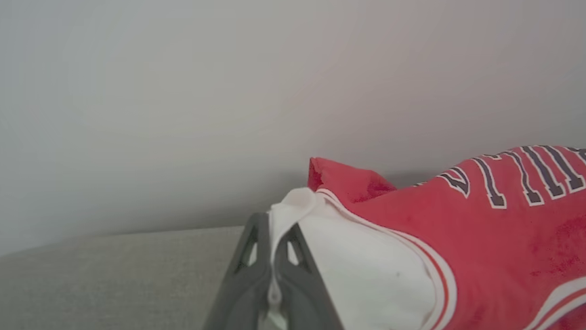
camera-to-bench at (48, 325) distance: 215 mm
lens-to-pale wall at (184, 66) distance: 250 mm
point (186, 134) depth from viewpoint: 304 mm
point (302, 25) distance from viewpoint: 235 mm
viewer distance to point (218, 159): 332 mm
